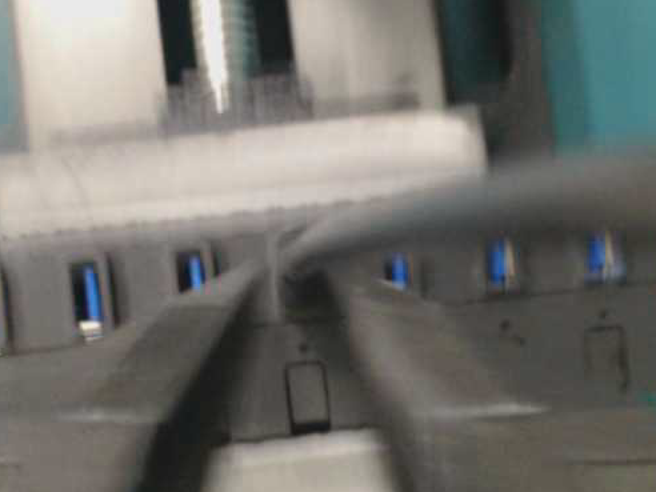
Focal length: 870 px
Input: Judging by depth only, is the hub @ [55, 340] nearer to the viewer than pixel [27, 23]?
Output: yes
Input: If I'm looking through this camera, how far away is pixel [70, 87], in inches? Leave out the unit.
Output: 7.9
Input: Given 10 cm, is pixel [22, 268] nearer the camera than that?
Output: no
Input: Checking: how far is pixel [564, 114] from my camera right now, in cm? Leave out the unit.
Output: 23.9
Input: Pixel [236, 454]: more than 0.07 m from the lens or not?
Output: yes
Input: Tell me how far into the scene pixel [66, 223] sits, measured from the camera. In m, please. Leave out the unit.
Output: 0.174
